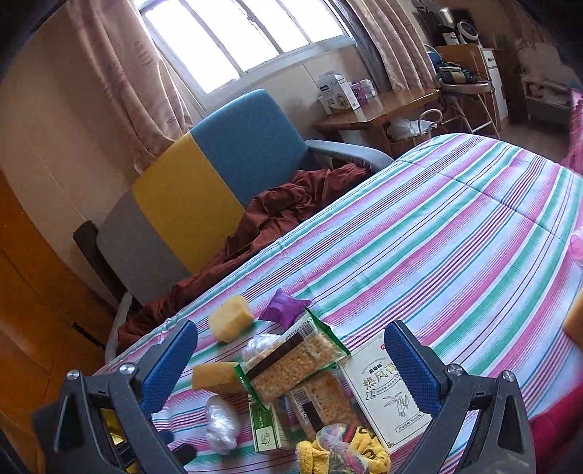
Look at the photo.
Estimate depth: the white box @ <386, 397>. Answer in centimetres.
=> 13.0
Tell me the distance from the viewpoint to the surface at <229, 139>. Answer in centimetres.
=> 80.4
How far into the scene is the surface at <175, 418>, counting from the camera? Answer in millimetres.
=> 250
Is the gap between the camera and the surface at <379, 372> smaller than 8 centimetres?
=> No
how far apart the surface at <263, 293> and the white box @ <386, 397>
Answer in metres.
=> 0.267
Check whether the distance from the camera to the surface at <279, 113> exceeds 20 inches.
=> Yes
